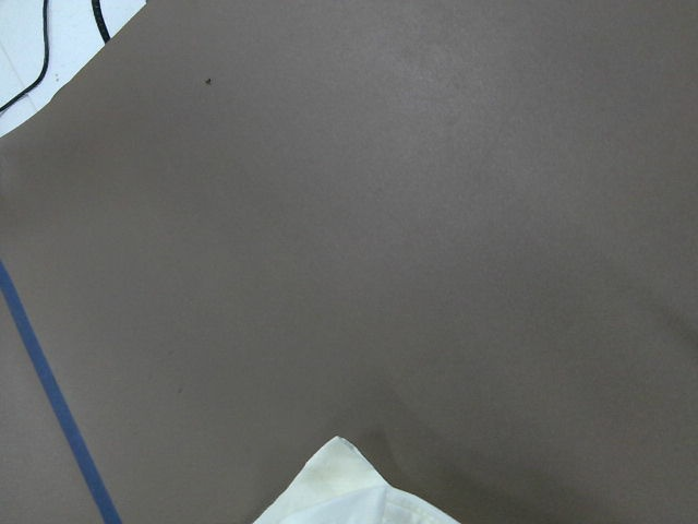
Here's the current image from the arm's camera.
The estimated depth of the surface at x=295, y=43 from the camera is 279 mm.
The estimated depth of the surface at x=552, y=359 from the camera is 215 mm.
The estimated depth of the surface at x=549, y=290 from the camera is 219 mm.
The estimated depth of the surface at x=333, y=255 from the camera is 254 mm.
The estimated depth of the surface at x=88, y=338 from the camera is 296 mm.
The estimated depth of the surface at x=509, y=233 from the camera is 228 mm.
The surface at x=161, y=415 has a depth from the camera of 273 mm.
